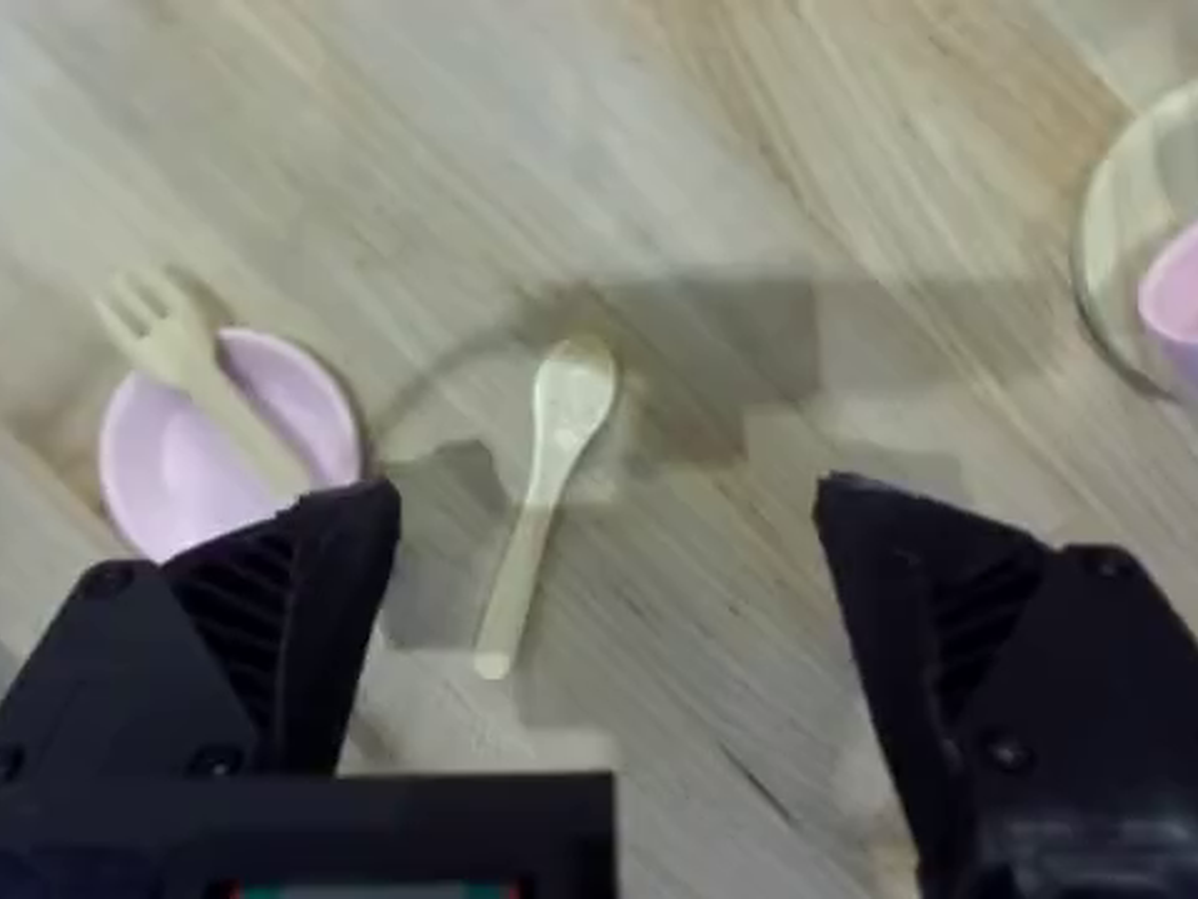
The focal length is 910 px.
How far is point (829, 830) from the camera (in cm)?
29.5
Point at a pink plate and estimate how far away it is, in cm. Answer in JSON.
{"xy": [185, 495], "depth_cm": 28.4}
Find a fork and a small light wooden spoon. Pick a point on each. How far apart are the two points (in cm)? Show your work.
Fork: at (153, 323), depth ≈ 26.9 cm
Small light wooden spoon: at (575, 385), depth ≈ 28.3 cm
Gap in the image plane ≈ 12.5 cm
Depth gap = 28.3 - 26.9 = 1.4 cm
Straight-line distance = √(gap in the image plane² + depth gap²) = √(12.5² + 1.4²) = 12.6 cm
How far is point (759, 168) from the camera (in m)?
0.282
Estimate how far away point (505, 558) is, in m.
0.287
